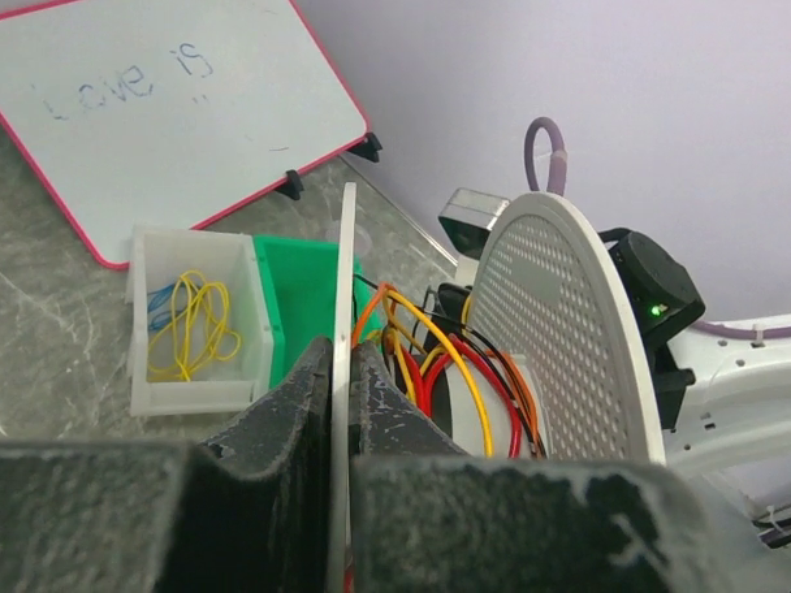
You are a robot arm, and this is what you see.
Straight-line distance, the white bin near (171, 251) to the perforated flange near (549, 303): 0.482 metres.
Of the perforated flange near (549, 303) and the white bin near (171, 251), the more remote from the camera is the white bin.
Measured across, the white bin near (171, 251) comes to 0.120 metres.
